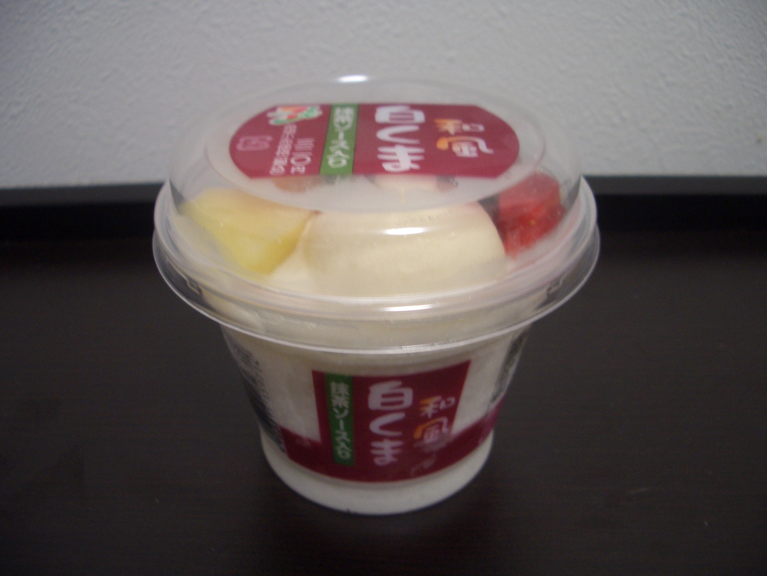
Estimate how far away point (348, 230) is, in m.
0.17
